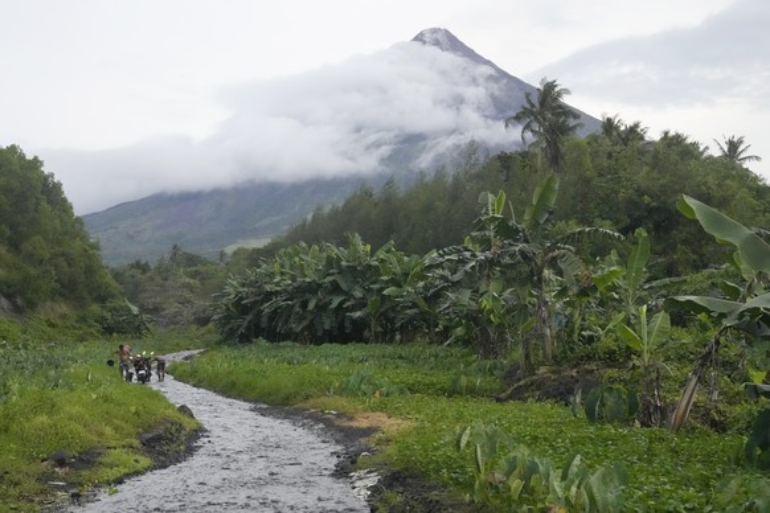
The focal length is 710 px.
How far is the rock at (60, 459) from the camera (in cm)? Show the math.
Endpoints: (48, 458), (71, 458)
Real size ≈ 39.1 cm
Apparent size = 71 − 48 = 23 px
Distance = focal length × real size ÷ apparent size = 710 × 39.1 ÷ 23 = 1207.0 cm
